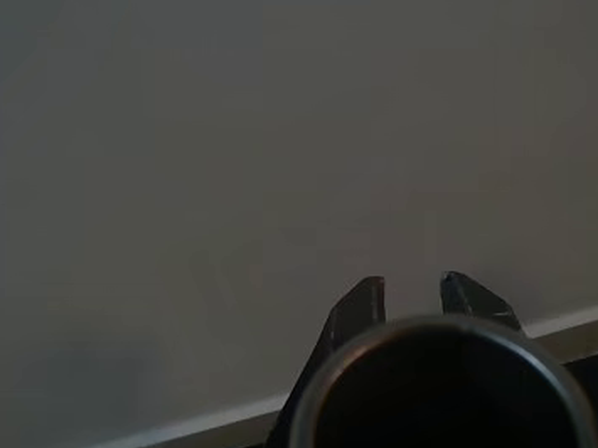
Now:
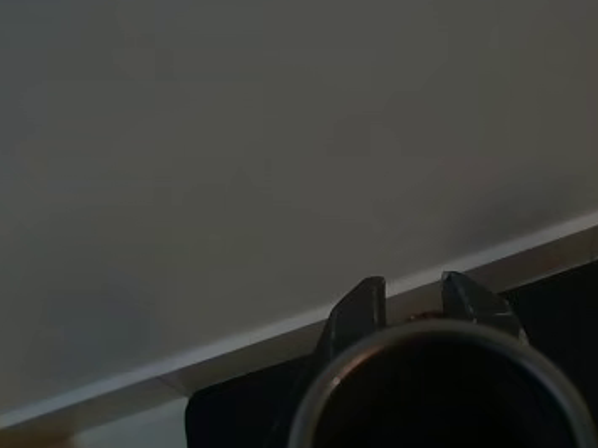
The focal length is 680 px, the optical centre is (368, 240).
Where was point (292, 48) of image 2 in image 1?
[310, 128]
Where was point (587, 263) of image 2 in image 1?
[582, 358]
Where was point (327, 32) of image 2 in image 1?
[344, 116]
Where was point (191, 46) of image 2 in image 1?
[214, 120]
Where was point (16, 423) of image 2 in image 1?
out of view
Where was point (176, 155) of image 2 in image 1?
[187, 223]
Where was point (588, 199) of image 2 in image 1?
[586, 294]
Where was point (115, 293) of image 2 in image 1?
[110, 358]
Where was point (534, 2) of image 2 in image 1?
[542, 101]
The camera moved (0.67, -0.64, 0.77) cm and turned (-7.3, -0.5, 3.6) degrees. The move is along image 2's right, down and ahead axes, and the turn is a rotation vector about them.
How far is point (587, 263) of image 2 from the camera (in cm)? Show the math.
In image 1: (582, 358)
Lens distortion: small
With the camera's turn undone = (582, 358) rotated by (7.3, 0.5, -3.6) degrees = (590, 257)
Parallax in y = 257 - 263 = -6 px, too small to triangulate
Depth: about 75.5 cm
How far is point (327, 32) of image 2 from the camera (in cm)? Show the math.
In image 1: (344, 116)
Lens distortion: small
With the camera's turn undone = (344, 116) rotated by (7.3, 0.5, -3.6) degrees = (339, 26)
Parallax in x = 339 - 327 = 12 px
Pixels from centre = 339 - 368 = -29 px
Depth = (focal length * move right - pixels from centre * move ahead) / parallax = (680 * 0.67 - (-29) * 0.77) / 12 = (455.6 - (-22.33)) / 12 = 477.93 / 12 = 39.8 cm
